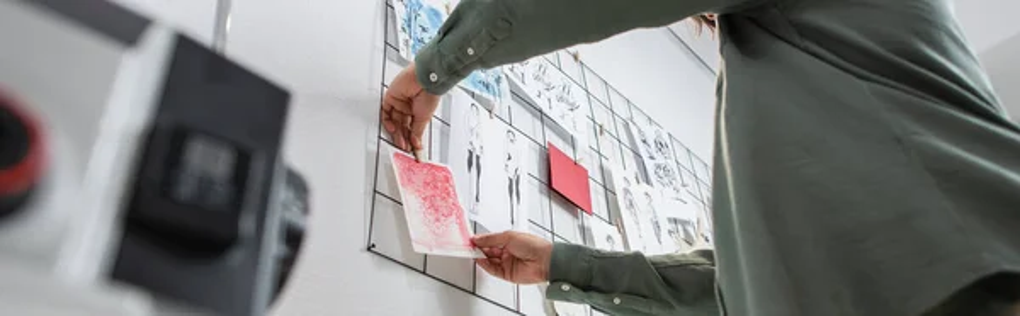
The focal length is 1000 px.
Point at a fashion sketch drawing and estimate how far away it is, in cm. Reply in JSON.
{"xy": [475, 157], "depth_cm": 188.3}
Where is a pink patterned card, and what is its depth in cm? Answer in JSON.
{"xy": [432, 208], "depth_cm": 168.9}
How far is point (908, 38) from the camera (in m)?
1.380
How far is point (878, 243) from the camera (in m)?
1.206
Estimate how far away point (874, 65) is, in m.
1.355
